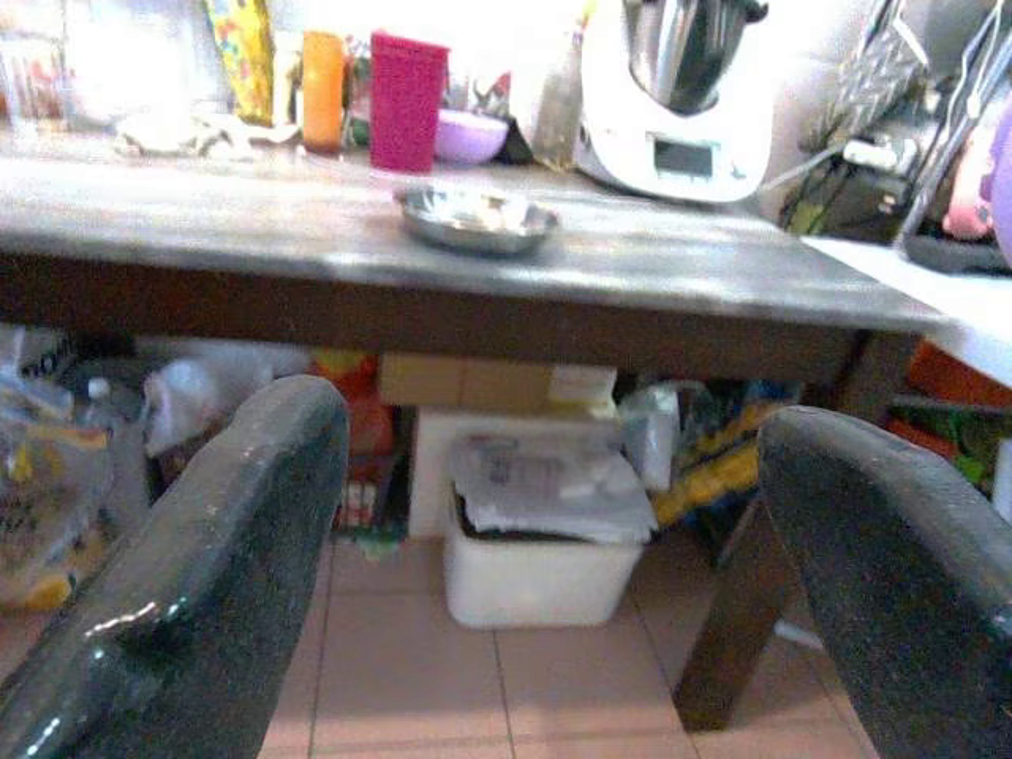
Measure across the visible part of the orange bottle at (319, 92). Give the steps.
Real span ≈ 4.9 cm
Edge pixels: (302, 92), (342, 92)
Span in pixels = 342 − 302 = 40 px
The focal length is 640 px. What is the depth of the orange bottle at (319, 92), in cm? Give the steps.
Distance from the camera = focal length × real span ÷ span in pixels = 640 × 4.9 ÷ 40 = 78.4 cm
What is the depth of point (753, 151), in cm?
91.4
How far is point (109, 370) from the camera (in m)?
1.005
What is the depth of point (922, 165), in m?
0.935
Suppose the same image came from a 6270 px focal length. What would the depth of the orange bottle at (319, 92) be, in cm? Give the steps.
Distance from the camera = focal length × real span ÷ span in pixels = 6270 × 4.9 ÷ 40 = 768.1 cm
